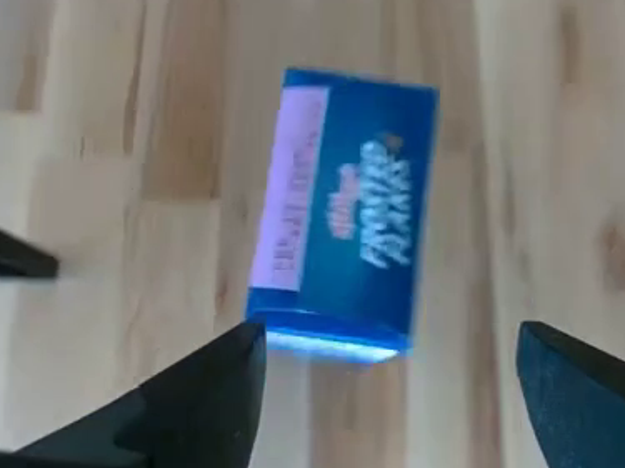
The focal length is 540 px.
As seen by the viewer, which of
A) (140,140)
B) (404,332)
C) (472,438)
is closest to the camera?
(404,332)

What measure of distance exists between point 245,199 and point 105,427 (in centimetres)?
20.6

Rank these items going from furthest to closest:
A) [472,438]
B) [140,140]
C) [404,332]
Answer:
[140,140] > [472,438] > [404,332]

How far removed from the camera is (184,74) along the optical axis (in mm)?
283

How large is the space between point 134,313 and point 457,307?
15.0 centimetres

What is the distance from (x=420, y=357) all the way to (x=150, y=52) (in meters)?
0.205

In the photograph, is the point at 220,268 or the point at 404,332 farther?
the point at 220,268

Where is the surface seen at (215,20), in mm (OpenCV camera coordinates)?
(-50, -112, 291)

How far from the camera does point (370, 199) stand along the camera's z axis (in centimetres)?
14.0

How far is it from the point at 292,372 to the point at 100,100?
0.541 ft

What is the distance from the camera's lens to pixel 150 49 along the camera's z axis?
28.7 centimetres

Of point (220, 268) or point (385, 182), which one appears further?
point (220, 268)

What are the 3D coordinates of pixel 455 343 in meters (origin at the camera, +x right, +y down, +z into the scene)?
(0.067, 0.052, 0.247)

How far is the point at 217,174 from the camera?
0.269 m

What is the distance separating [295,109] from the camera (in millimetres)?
148

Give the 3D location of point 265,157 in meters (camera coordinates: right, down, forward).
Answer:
(-0.023, -0.038, 0.271)

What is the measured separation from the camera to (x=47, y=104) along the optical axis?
0.914 ft

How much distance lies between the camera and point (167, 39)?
288 millimetres

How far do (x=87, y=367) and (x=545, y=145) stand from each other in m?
0.246

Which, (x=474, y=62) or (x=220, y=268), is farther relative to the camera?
(x=474, y=62)

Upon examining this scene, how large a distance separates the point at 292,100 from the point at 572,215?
7.07 inches

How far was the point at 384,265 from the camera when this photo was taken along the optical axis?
0.442ft

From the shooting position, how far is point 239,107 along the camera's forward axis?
278 millimetres
